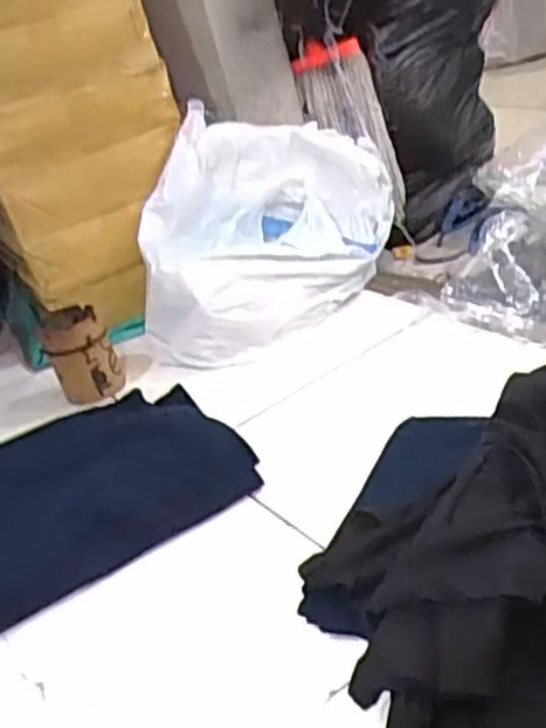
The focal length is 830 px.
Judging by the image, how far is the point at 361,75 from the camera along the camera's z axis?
153.3 cm

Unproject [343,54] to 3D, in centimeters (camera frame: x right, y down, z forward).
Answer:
(11.9, -50.9, 144.9)

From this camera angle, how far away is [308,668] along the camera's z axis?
67.6cm

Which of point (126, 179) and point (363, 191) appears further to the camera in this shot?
point (126, 179)

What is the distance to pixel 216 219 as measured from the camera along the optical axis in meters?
1.333

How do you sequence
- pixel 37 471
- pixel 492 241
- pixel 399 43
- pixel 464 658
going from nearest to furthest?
1. pixel 464 658
2. pixel 37 471
3. pixel 492 241
4. pixel 399 43

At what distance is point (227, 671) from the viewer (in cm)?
71.7

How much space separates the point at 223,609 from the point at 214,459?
20.2cm

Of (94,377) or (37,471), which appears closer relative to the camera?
(37,471)

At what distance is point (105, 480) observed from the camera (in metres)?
0.982

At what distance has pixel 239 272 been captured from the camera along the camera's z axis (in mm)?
1212

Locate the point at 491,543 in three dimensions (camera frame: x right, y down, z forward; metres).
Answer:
(0.153, 0.125, 0.565)

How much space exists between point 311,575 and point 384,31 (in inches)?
48.70

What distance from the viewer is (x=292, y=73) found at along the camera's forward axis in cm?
139.6

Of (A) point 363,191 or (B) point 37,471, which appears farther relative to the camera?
(A) point 363,191

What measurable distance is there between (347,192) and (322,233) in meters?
0.071

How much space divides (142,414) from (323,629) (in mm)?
471

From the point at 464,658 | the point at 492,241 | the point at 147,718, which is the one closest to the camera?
the point at 464,658

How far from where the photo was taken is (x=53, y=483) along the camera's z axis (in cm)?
100.1

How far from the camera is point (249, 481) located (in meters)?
0.895

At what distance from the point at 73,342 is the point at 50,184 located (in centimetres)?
28.8

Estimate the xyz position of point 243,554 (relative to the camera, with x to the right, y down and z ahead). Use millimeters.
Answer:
(-29, 188, 815)

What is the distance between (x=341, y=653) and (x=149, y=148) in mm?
974
